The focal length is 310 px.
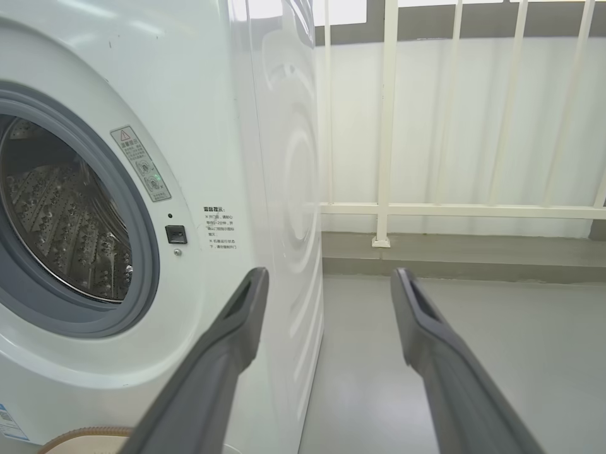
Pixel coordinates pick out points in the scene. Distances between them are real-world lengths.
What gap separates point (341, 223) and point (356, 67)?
557 mm

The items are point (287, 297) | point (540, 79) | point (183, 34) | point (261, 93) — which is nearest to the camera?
point (183, 34)

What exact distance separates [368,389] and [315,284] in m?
0.274

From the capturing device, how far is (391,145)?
39.81 inches

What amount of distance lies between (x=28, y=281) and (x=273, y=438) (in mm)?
443

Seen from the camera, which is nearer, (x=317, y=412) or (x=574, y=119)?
(x=317, y=412)

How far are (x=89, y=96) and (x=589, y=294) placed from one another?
139.5 centimetres

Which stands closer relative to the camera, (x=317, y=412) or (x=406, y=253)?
(x=317, y=412)

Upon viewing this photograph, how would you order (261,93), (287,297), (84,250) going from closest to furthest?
(261,93), (287,297), (84,250)

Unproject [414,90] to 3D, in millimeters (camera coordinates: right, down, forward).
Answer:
(374, -462, 1018)

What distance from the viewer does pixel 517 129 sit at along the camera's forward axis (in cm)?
100.6

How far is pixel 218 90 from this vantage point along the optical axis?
26.9cm

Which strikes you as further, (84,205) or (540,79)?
(540,79)

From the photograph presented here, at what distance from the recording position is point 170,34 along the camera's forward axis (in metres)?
0.260

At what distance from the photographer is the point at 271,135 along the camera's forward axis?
356 millimetres

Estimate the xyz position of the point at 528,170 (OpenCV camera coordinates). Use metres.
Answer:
(0.800, -0.201, 1.046)

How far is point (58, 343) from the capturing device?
468mm

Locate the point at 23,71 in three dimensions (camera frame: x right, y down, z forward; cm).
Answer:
(-28.4, -15.8, 31.1)

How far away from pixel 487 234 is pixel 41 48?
1.368 meters

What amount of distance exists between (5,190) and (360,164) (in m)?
0.938

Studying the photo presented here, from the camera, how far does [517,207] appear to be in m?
1.051

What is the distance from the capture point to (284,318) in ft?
1.419

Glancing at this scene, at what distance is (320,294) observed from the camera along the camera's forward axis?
0.768 meters
